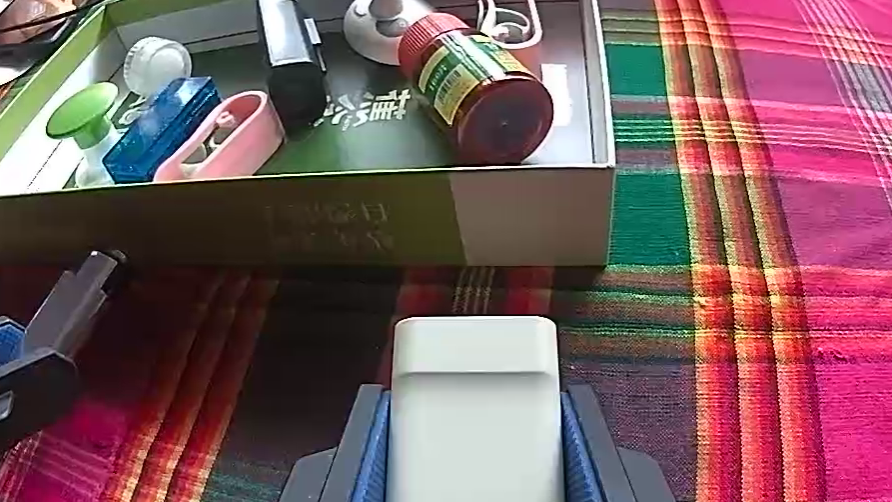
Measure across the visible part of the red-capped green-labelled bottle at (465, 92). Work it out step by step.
Actual size ≈ 2.8 cm
Edges: (435, 113), (515, 59)
Apparent size = sqrt((515 - 435)^2 + (113 - 59)^2) = 97 px
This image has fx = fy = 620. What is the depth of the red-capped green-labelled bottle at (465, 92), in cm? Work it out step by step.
Depth = focal length * actual size / apparent size = 620 * 2.8 / 97 = 17.9 cm
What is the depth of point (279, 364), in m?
0.153
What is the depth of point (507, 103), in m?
0.168
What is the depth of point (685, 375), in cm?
13.6
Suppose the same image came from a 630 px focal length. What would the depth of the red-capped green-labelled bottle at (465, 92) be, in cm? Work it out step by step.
Depth = focal length * actual size / apparent size = 630 * 2.8 / 97 = 18.2 cm
